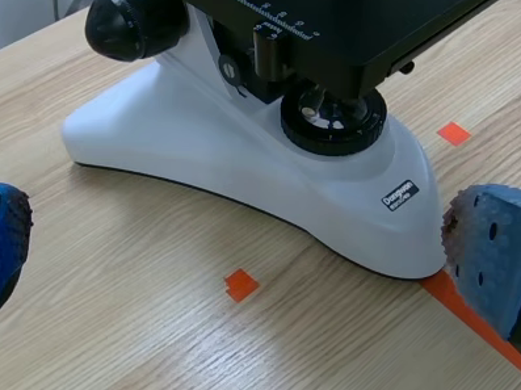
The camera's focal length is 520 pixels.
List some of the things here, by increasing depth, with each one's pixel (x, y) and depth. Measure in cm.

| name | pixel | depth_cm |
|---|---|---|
| orange tape piece | [240, 285] | 34.9 |
| orange tape piece | [453, 133] | 40.7 |

